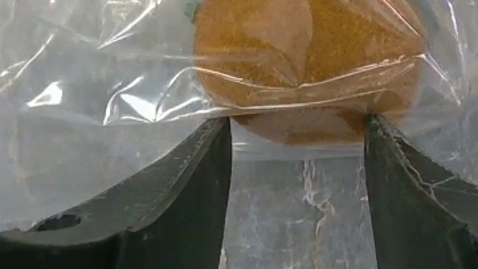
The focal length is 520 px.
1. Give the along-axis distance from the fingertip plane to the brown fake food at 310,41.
~0.013 m
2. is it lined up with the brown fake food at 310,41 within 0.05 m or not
yes
